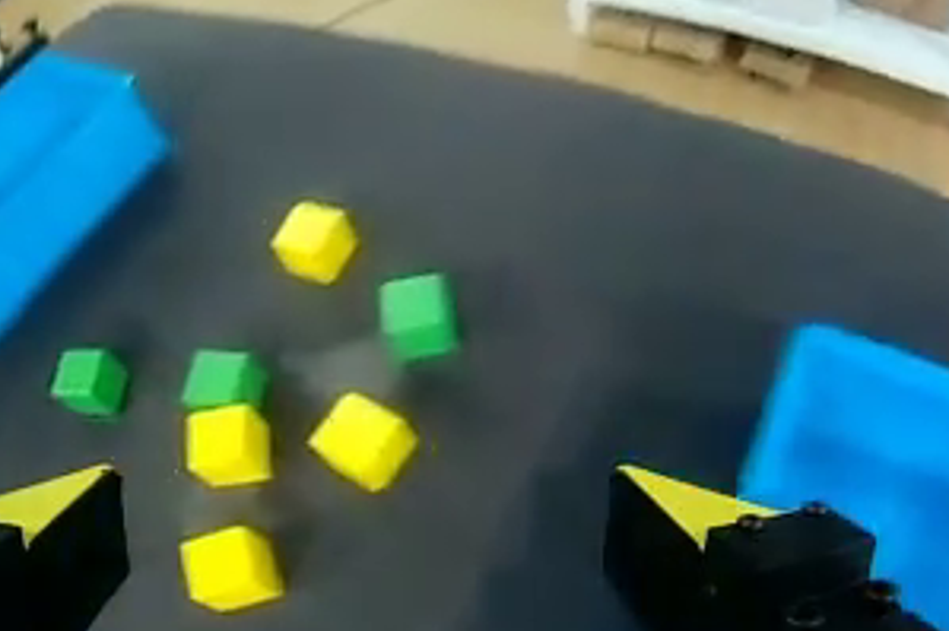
Operator: In this picture, how far from the camera is the yellow cube located at (363, 439) in cm? Number only.
Robot: 29.4
Operator: How wide must the gripper open to fit around the yellow cube located at (363, 439) in cm? Number only.
Robot: 4.3
Operator: How far would I have to move to get from the yellow cube located at (363, 439) to the green cube located at (420, 328) in a straight line in cm? Number only.
Robot: 6.3
